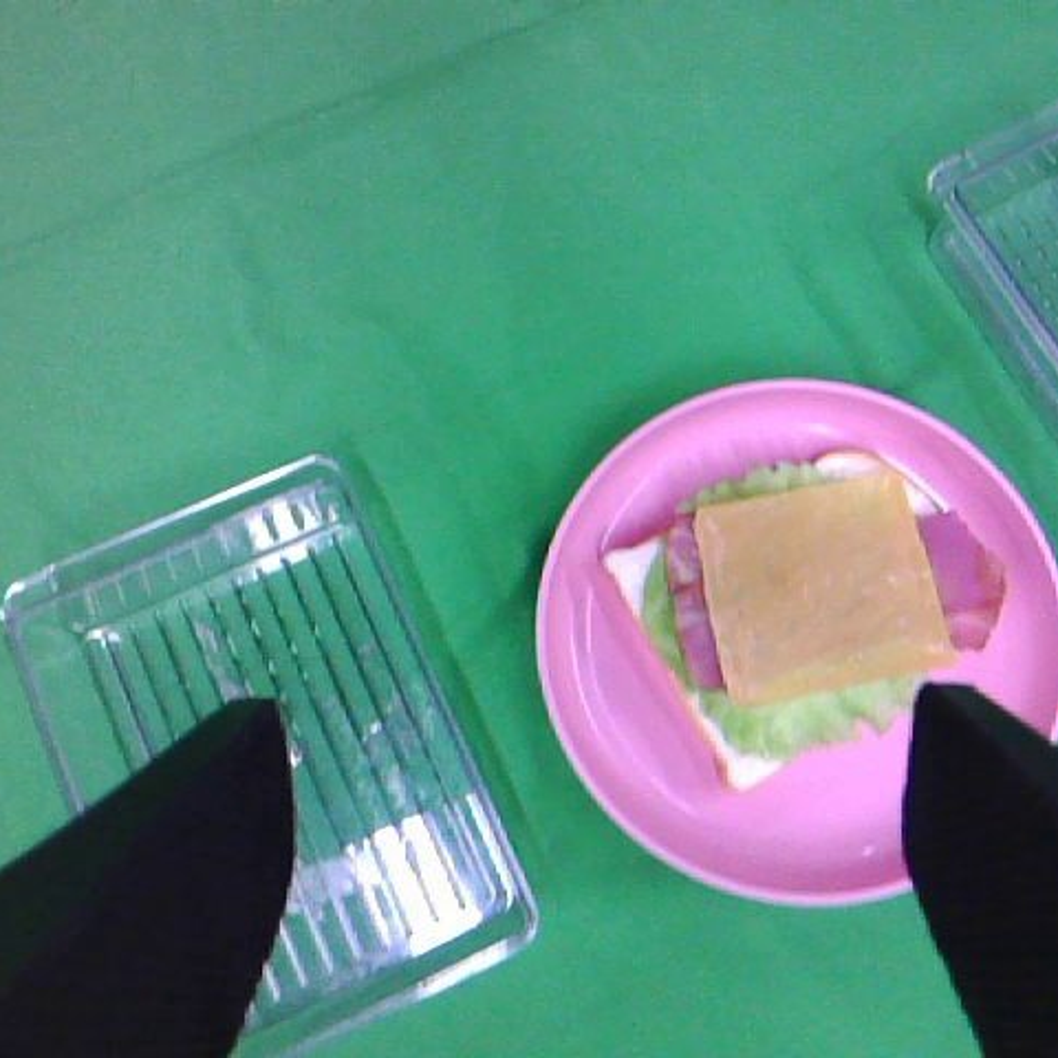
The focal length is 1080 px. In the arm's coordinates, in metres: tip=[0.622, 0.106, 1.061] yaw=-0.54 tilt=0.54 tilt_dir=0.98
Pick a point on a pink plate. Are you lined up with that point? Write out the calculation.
Pink plate: at (810, 836)
Where the gripper would land: (548, 701)
Error right in the picture ≈ 0.105 m
Error up in the picture ≈ -0.050 m
Picture right, in the arm's axes = (cos(yaw), sin(yaw)) = (cos(-0.54), sin(-0.54)) = (0.858, -0.514)
Picture up, in the arm's axes = (-sin(yaw), cos(yaw)) = (0.514, 0.858)
Move = error right × picture right + error up × picture up = 0.105 × (0.858, -0.514) + (-0.050) × (0.514, 0.858) = (0.064, -0.097) m
Goal = tip + move = (0.622, 0.106) + (0.064, -0.097) = (0.686, 0.009) m
Length of the move = √(0.064² + (-0.097)²) = 0.116 m
Lined up (within 0.02 m)? 0.116 ≥ 0.02, so no
